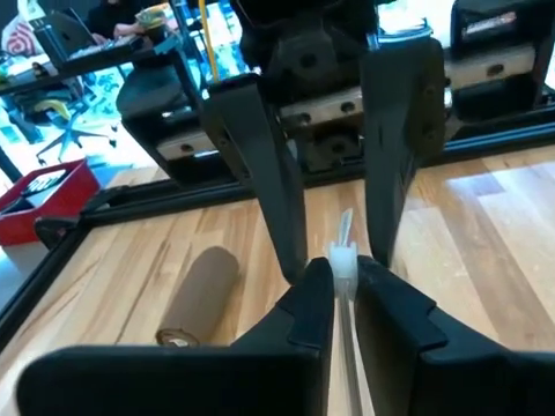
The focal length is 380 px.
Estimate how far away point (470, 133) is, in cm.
50.6
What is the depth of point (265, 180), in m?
0.140
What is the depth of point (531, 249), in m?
0.350
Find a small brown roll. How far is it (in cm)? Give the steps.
Position in the image: (195, 307)
Endpoints: (178, 290), (222, 312)
Size in pixels = √((222 − 178)² + (312 − 290)²) = 49 px
Actual size ≈ 4.6 cm
Depth = focal length × actual size / size in pixels = 380 × 4.6 / 49 = 35.7 cm
